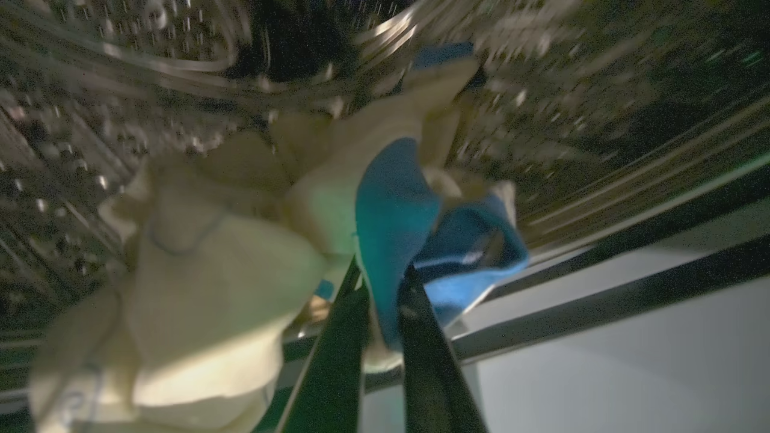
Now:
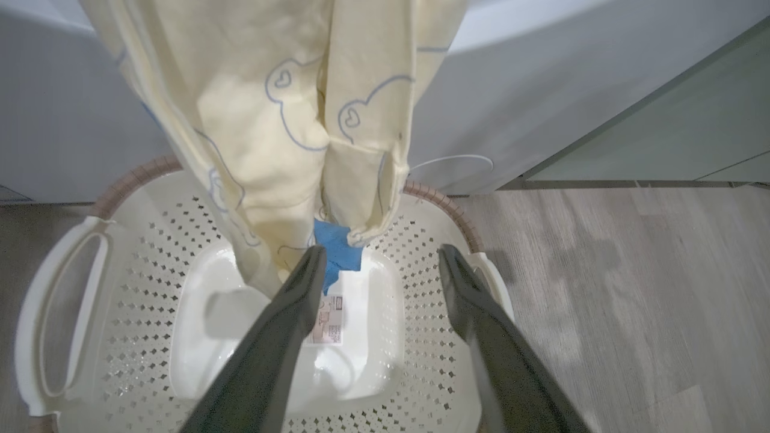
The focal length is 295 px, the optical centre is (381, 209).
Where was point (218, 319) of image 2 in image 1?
out of view
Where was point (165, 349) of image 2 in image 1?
out of view
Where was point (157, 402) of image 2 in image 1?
out of view
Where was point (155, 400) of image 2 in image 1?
out of view
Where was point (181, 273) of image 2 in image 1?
out of view
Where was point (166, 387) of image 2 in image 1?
out of view
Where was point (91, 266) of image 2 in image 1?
out of view
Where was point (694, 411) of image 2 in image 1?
out of view
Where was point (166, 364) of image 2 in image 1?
out of view
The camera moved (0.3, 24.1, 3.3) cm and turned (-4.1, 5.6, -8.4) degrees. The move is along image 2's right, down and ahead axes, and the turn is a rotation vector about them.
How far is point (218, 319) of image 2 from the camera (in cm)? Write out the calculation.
Match in image 1: out of view, so can't triangulate
Depth ≈ 32.9 cm
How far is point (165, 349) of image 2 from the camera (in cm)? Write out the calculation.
Match in image 1: out of view, so can't triangulate
Depth ≈ 30.3 cm
